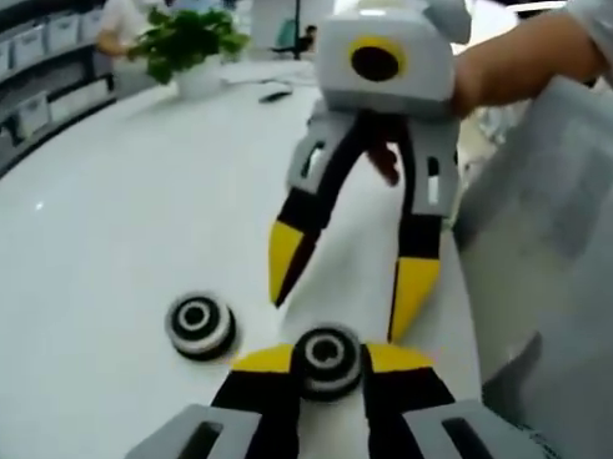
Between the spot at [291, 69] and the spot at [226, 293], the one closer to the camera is the spot at [226, 293].
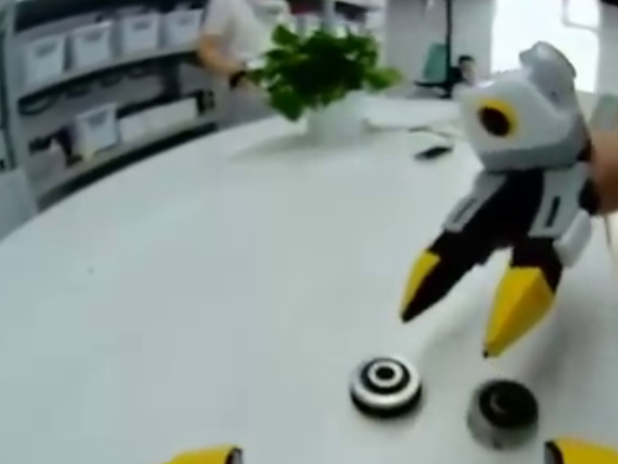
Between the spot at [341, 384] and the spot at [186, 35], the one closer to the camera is the spot at [341, 384].
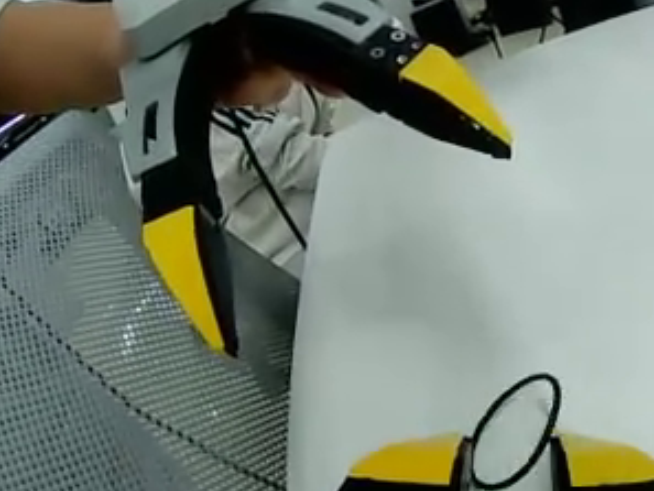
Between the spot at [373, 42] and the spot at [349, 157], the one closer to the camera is the spot at [373, 42].
